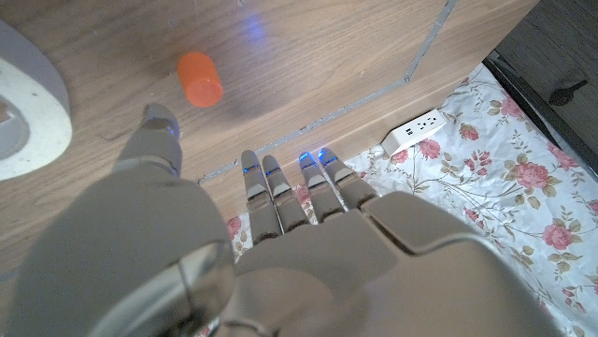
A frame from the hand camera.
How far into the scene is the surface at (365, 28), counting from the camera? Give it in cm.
20.3 cm

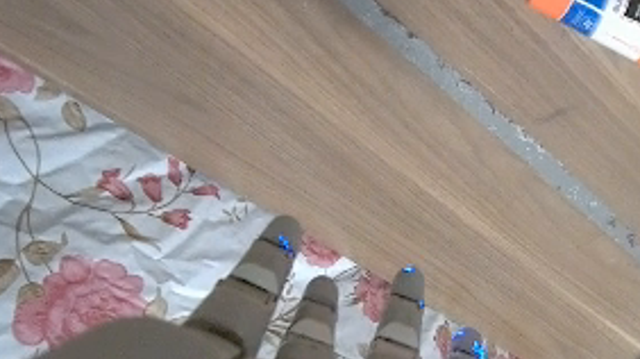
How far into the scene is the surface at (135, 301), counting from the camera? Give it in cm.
44.5 cm

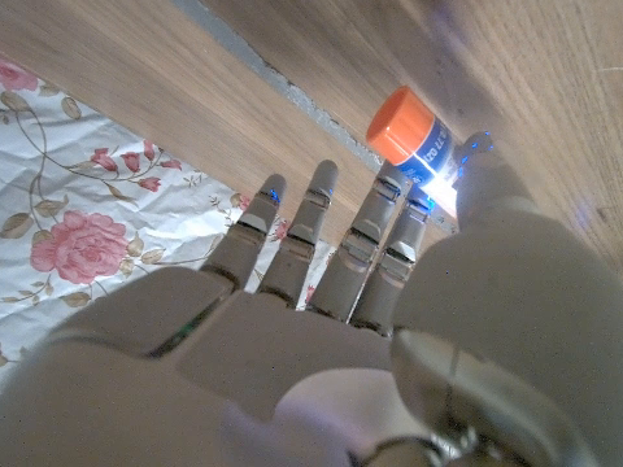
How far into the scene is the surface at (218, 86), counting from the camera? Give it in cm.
24.5 cm

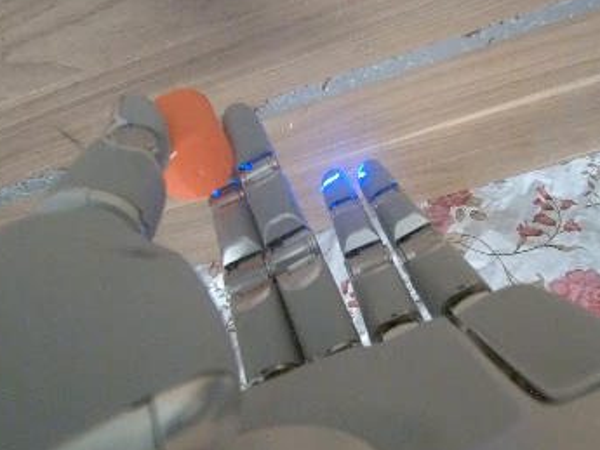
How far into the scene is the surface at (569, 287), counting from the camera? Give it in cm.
40.8 cm

